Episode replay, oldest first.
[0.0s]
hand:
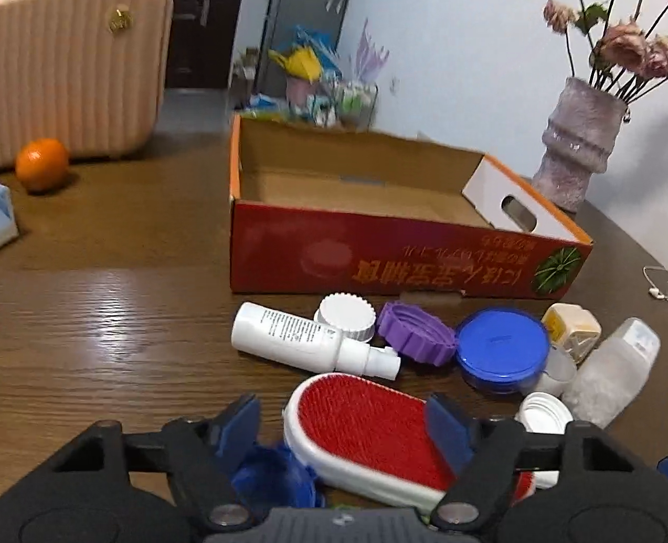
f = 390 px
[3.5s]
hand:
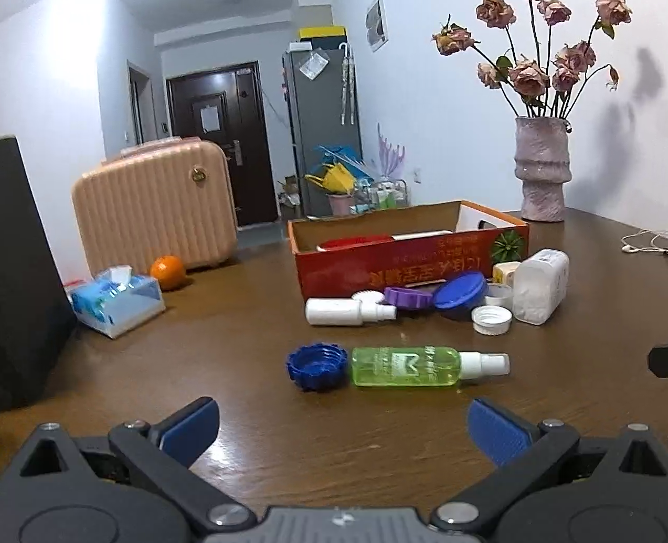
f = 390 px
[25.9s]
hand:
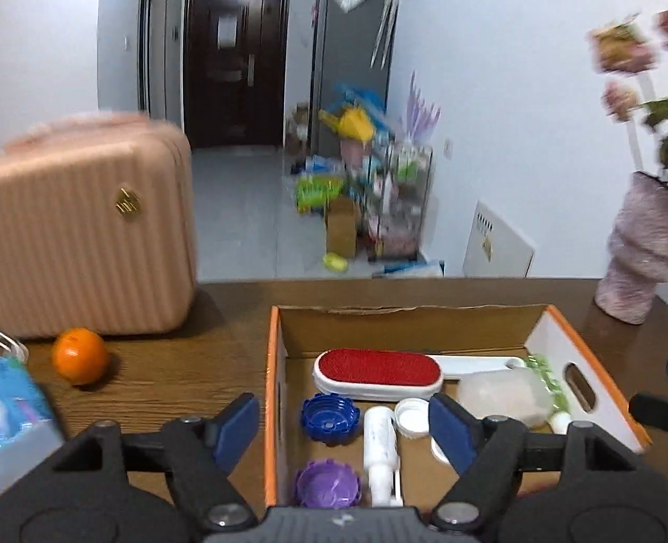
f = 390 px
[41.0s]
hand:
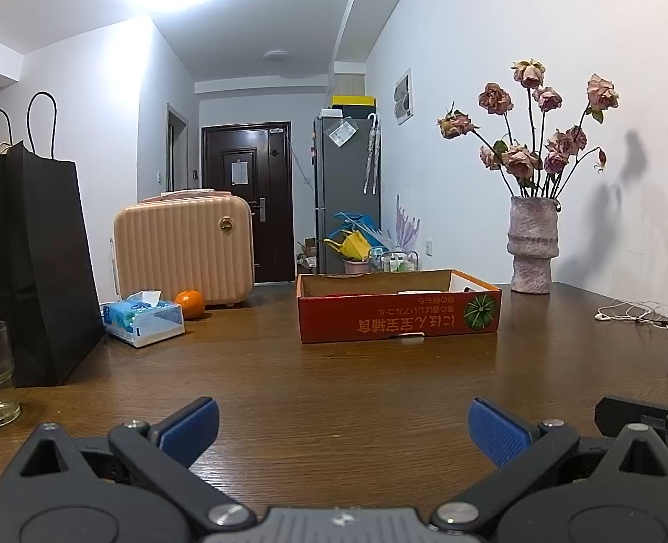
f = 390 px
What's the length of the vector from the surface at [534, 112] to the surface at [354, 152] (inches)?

About 93.0 inches apart.

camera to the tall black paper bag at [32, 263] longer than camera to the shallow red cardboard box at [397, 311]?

no

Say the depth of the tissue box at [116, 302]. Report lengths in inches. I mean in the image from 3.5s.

18.7 inches, roughly.

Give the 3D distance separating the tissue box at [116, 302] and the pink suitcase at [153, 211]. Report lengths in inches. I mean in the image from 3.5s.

About 9.3 inches apart.

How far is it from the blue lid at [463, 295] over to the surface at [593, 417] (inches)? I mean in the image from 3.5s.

It comes to 7.9 inches.

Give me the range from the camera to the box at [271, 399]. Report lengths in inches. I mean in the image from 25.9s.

It's about 11.3 inches away.

